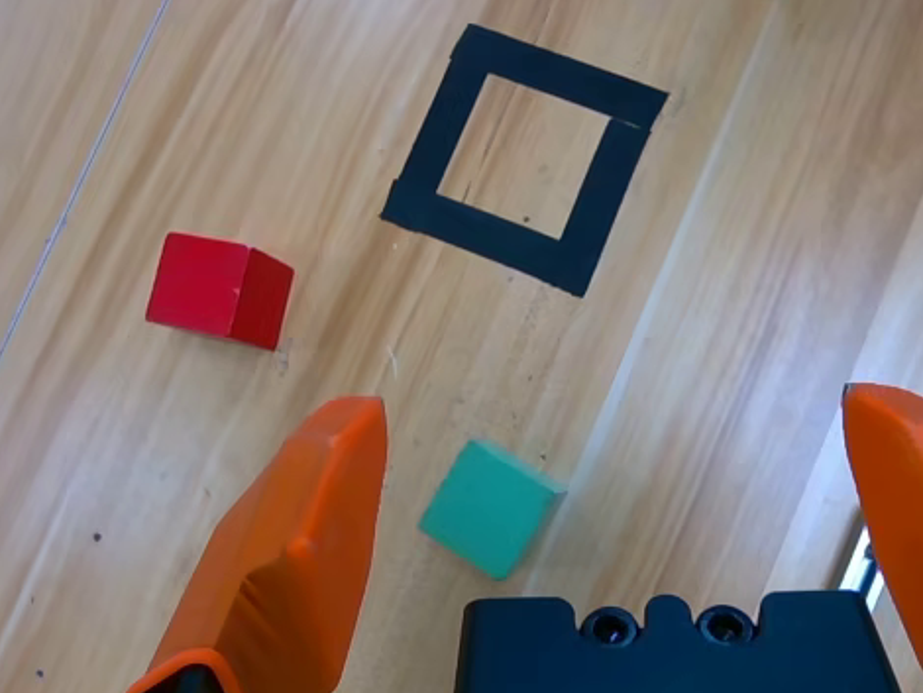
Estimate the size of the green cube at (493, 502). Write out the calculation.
Actual span ≈ 4.3 cm
Edges: (458, 554), (521, 462)
Apparent span = √((521 - 458)² + (554 - 462)²) = 112 px
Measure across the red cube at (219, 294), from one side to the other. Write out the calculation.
Actual span ≈ 3.9 cm
Edges: (210, 335), (231, 243)
Apparent span = √((231 - 210)² + (335 - 243)²) = 94 px
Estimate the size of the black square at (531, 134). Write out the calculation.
Actual span ≈ 10.0 cm
Edges: (482, 255), (564, 57)
Apparent span = √((564 - 482)² + (255 - 57)²) = 214 px
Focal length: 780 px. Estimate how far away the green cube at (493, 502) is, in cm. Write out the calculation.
Distance = focal length · actual span / apparent span = 780 · 4.3 / 112 = 29.9 cm
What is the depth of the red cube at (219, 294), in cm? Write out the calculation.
Distance = focal length · actual span / apparent span = 780 · 3.9 / 94 = 32.4 cm
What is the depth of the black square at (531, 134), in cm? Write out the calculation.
Distance = focal length · actual span / apparent span = 780 · 10.0 / 214 = 36.4 cm
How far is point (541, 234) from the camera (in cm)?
34.9
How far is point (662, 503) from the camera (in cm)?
32.9
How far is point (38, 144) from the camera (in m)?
0.39
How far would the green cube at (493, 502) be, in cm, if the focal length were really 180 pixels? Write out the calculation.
Distance = focal length · actual span / apparent span = 180 · 4.3 / 112 = 6.9 cm
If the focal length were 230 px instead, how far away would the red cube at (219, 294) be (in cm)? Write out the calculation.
Distance = focal length · actual span / apparent span = 230 · 3.9 / 94 = 9.5 cm
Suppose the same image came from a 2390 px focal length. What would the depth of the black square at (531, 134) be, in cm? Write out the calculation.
Distance = focal length · actual span / apparent span = 2390 · 10.0 / 214 = 111.7 cm
